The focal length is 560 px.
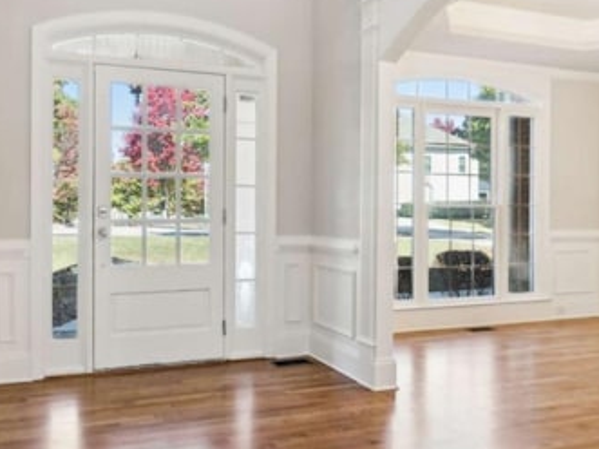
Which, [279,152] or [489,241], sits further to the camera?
[489,241]

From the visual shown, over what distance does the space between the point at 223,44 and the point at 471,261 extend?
133 inches

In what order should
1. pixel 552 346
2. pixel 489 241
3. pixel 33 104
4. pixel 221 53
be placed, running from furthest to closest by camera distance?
pixel 489 241
pixel 552 346
pixel 221 53
pixel 33 104

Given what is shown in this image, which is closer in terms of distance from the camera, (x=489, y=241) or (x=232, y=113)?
(x=232, y=113)

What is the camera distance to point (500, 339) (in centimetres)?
528

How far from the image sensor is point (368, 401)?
138 inches

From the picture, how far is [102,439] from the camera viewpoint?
2691 mm

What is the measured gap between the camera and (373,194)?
147 inches

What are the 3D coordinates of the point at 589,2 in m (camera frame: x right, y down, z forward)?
(2.43, -1.91, 5.21)

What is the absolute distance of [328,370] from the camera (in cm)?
408

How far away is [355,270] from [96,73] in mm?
2239

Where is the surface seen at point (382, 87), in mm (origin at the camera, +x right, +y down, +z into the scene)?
(513, -884, 3713)

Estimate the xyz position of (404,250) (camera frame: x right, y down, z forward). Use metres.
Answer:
(0.97, 0.25, 5.58)

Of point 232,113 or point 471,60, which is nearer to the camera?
point 232,113

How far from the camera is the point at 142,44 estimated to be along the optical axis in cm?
383

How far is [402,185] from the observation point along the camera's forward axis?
18.2 ft

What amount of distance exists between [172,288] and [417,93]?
3120 millimetres

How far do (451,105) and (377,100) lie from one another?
7.52ft

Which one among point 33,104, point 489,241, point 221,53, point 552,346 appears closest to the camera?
point 33,104

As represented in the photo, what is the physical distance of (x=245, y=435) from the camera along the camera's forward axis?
2.85 meters

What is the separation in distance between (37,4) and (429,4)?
8.06 feet

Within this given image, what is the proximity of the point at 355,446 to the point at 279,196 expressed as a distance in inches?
78.9

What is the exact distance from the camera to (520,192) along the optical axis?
20.4 ft
